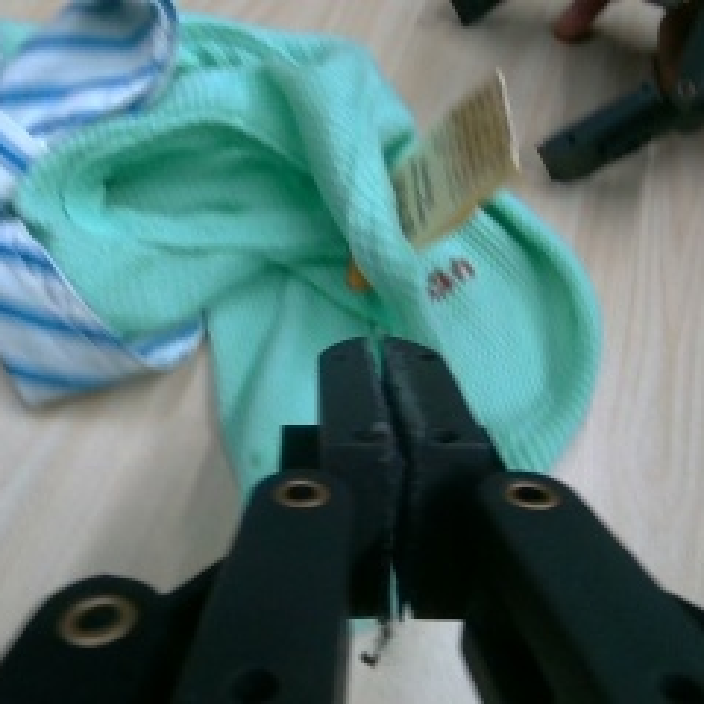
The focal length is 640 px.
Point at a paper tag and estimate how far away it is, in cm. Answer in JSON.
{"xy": [464, 156], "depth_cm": 14.2}
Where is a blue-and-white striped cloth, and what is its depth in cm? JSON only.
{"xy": [1, 104], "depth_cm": 17.3}
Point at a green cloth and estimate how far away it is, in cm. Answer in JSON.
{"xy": [203, 206], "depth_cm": 18.2}
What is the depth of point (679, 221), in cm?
24.3
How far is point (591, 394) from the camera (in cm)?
19.2
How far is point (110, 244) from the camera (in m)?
0.169
